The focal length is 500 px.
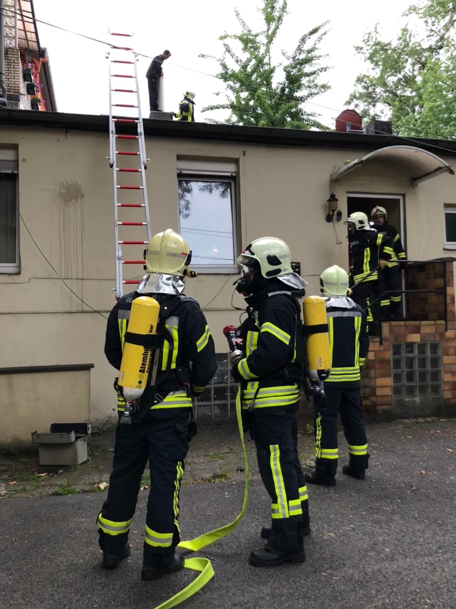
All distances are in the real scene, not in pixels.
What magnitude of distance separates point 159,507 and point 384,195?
6.32 metres

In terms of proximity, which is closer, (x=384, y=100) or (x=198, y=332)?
(x=198, y=332)

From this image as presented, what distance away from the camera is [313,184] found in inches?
286

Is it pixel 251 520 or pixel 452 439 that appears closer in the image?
pixel 251 520

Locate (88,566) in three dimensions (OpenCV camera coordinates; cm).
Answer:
(-86, 162, 312)

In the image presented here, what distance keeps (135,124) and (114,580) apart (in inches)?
207

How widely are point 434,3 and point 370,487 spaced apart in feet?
93.7

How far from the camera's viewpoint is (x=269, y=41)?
2538cm

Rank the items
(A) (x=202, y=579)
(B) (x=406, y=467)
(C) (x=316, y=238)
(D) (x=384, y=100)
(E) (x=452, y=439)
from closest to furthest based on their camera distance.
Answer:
(A) (x=202, y=579), (B) (x=406, y=467), (E) (x=452, y=439), (C) (x=316, y=238), (D) (x=384, y=100)

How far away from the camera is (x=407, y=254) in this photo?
7.69 metres

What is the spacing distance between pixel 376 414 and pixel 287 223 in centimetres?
286

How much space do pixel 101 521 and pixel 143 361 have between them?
1.04m

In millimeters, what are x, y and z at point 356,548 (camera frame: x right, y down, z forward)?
(840, 1599, 3303)

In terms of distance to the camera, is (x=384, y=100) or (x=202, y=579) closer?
(x=202, y=579)

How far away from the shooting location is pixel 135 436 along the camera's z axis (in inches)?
118

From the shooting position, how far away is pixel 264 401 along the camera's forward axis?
3.25 meters

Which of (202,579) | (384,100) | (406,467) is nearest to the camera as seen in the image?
(202,579)

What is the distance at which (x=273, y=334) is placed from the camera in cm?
318

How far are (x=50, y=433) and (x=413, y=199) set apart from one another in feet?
20.0

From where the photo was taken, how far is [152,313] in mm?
2811

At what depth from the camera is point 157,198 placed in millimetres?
6688

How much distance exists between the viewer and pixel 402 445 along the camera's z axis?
5.74 meters

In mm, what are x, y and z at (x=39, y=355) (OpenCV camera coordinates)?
(-2290, 620, 6141)
